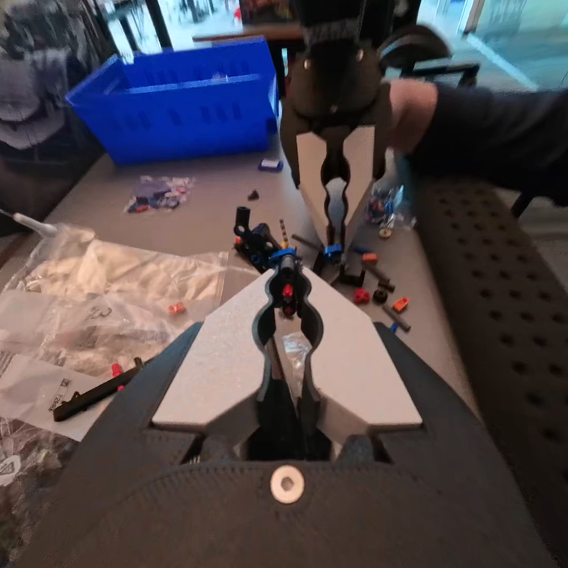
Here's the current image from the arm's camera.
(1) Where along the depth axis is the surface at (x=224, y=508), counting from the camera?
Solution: 4.4 cm
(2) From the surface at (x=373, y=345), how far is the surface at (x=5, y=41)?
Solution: 56.6 cm
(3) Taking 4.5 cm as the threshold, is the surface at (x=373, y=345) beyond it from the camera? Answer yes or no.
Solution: yes
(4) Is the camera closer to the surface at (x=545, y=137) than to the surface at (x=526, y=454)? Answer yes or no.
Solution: no
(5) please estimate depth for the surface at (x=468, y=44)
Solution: 298.8 cm
